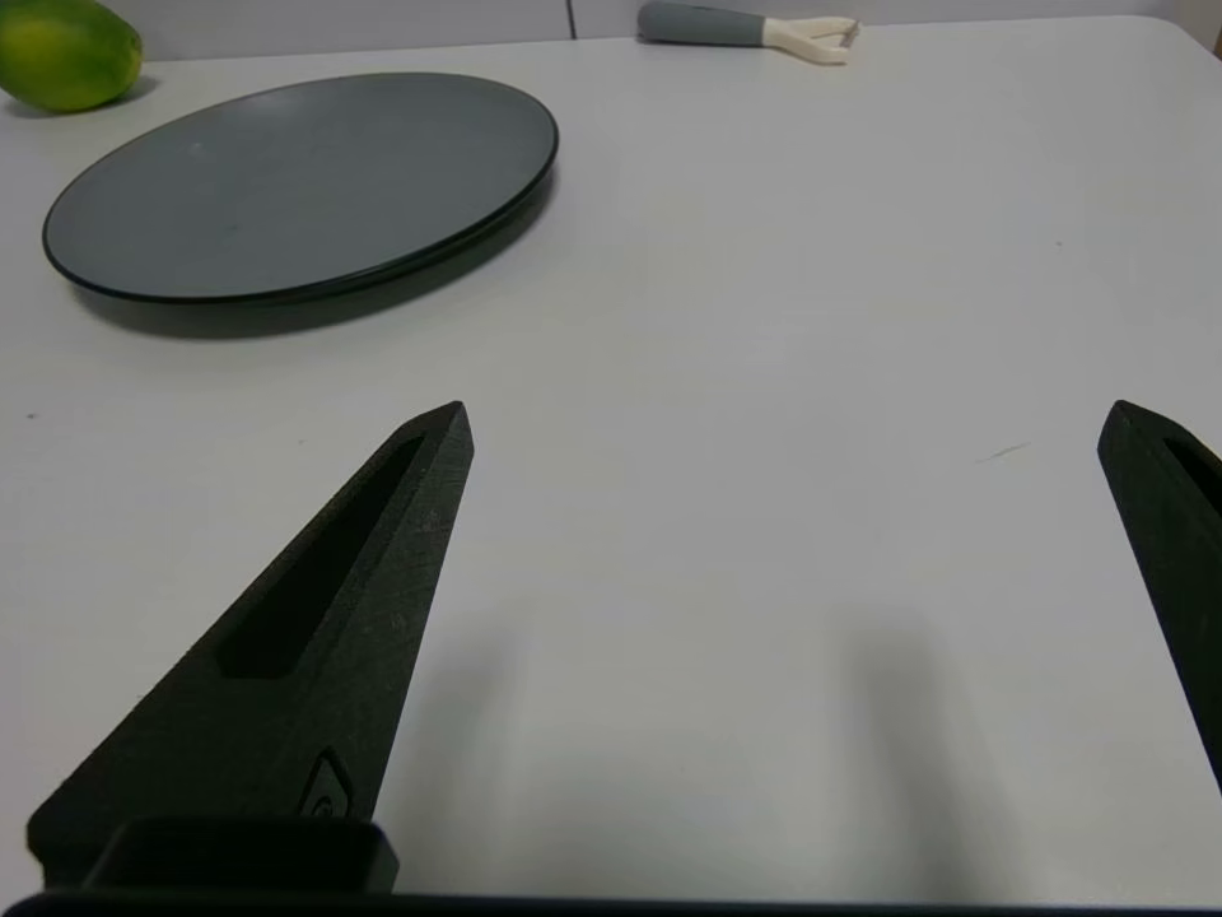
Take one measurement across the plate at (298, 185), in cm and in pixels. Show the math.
True span ≈ 21.5 cm
Opposite edges: (42, 235), (556, 149)
Apparent span = √((556 − 42)² + (235 − 149)²) = 521 px
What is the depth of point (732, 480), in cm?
24.8
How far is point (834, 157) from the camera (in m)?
0.409
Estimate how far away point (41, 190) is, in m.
0.422
